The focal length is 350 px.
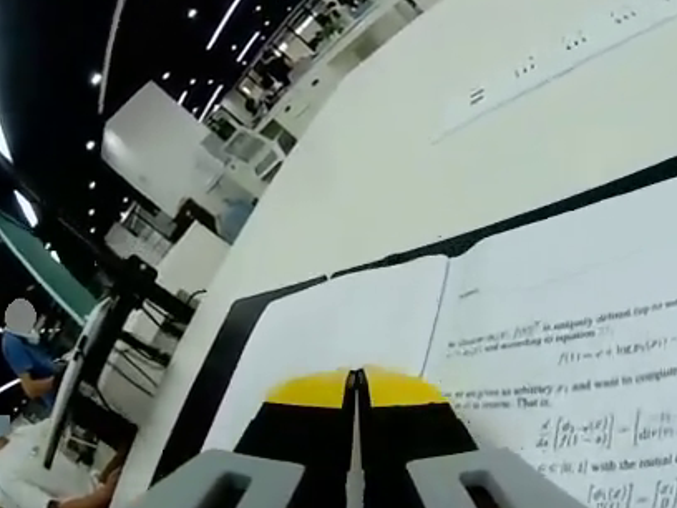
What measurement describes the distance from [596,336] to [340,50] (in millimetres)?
2653

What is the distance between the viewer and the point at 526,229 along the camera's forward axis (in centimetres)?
12.4

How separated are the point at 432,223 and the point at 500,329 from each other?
9.2 cm

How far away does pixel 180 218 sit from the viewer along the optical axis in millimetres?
3984

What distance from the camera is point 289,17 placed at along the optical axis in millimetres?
4602

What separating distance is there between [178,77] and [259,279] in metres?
5.557

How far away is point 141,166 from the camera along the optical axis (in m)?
3.737

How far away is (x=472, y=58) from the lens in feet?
0.956

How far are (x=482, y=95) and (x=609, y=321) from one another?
0.212 meters

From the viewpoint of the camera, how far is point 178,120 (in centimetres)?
405.7

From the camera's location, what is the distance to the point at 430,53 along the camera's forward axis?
413 millimetres

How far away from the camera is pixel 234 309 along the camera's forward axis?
38.2 cm

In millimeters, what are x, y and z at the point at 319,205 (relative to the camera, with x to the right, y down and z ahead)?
(-20, -52, 373)

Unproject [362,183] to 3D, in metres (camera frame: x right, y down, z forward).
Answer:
(0.022, -0.064, 0.315)

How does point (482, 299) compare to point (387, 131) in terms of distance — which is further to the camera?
point (387, 131)

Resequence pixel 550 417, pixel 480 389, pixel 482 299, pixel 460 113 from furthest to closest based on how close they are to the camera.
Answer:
pixel 460 113 → pixel 482 299 → pixel 480 389 → pixel 550 417

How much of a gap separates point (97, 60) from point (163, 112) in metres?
1.303

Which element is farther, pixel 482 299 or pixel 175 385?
pixel 175 385

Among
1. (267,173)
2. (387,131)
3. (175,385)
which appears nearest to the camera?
(387,131)

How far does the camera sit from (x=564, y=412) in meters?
0.076

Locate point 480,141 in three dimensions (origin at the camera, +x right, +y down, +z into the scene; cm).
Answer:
(9.0, -7.0, 20.1)

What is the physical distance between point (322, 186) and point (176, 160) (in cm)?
416.8

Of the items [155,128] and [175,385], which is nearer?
[175,385]
